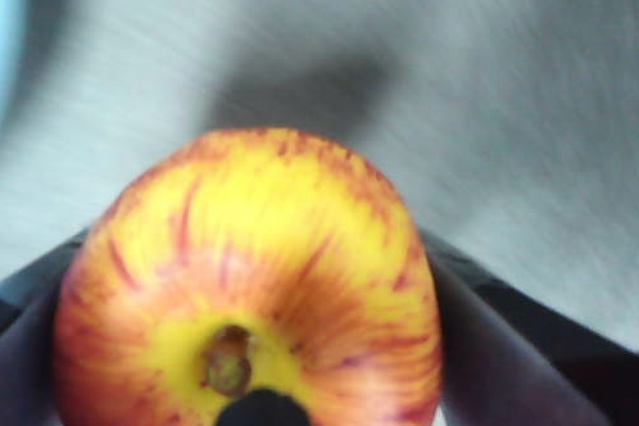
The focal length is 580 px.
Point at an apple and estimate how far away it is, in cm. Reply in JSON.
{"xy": [259, 262], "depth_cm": 8.2}
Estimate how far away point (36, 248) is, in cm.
17.5
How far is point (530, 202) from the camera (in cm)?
15.8
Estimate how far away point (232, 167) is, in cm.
8.9
